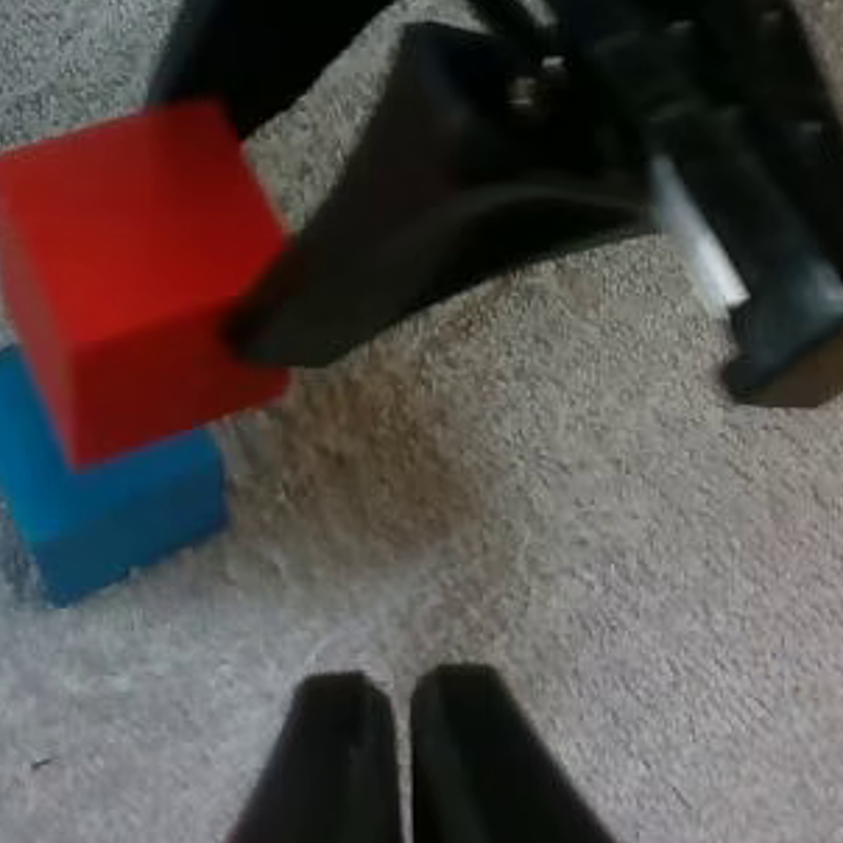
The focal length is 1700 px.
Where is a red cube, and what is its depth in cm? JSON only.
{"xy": [129, 283], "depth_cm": 25.3}
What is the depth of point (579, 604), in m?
0.346
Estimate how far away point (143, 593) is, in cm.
34.8
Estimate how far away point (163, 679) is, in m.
0.340
